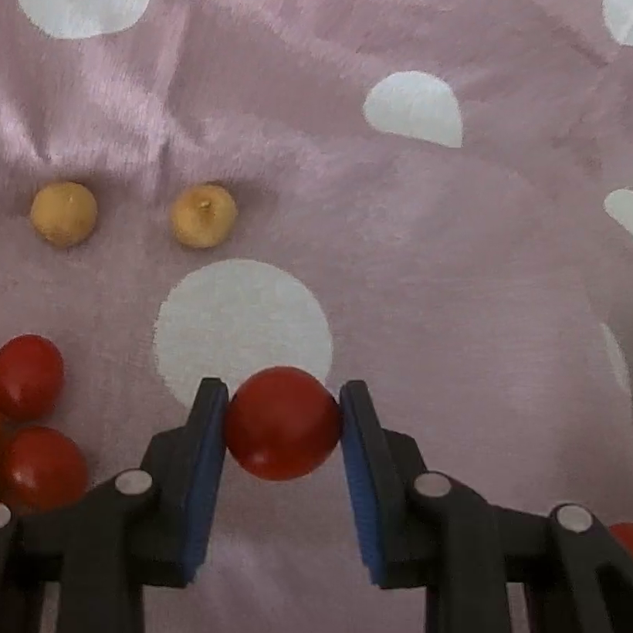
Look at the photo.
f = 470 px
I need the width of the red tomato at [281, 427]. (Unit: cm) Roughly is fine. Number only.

3

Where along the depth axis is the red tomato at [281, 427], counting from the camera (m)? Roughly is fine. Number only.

0.11

